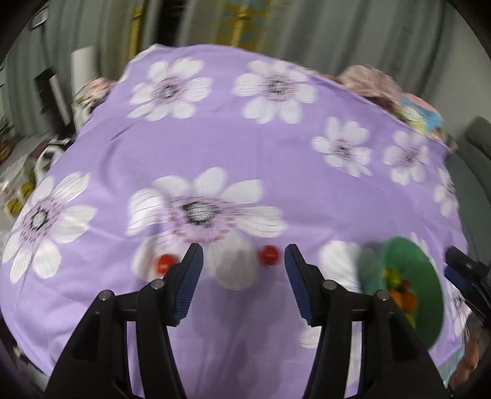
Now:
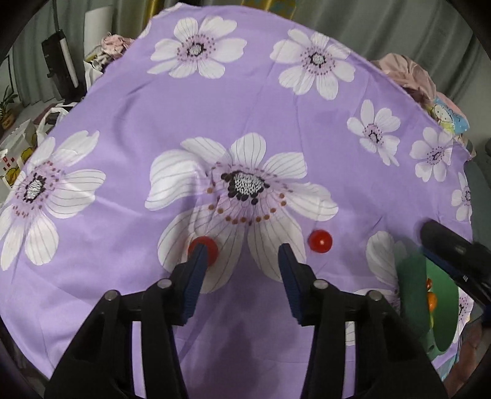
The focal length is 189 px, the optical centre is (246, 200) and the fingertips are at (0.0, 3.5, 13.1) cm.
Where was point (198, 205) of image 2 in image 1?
[162, 231]
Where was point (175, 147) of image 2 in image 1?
[149, 184]
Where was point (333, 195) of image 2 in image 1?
[287, 213]
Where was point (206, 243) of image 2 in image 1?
[170, 260]
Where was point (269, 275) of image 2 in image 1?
[228, 286]
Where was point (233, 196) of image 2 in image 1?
[191, 222]
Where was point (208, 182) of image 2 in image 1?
[171, 212]
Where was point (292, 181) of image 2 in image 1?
[245, 205]
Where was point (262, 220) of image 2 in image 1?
[214, 240]
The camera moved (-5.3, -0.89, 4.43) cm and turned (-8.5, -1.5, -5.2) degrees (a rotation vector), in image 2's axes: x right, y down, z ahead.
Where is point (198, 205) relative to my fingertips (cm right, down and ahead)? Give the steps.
Same point in image 1: (162, 231)
Lens distortion: too large to triangulate
Depth ≈ 18.6 cm
Right of the camera = (x − centre x) × depth ÷ focal length = (198 − 246) × 18.6 ÷ 189 = -4.7 cm
Down from the camera = (y − centre y) × depth ÷ focal length = (205 − 200) × 18.6 ÷ 189 = 0.5 cm
From the fingertips = (right, down, depth) − fingertips = (-4.7, 0.5, 18.6) − (0.0, 3.5, 13.1) = (-4.7, -3.0, 5.5) cm
If I closed now, would that point be between the fingertips? no
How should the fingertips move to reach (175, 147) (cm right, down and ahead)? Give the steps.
Same point in image 1: (149, 184)
Lens distortion: too large to triangulate
Depth ≈ 22.9 cm
Right of the camera ≈ -9.3 cm
Down from the camera ≈ -7.1 cm
From the fingertips = (right, down, depth) − fingertips = (-9.3, -7.1, 22.9) − (0.0, 3.5, 13.1) = (-9.3, -10.6, 9.8) cm
If I closed now, would that point be between the fingertips? no
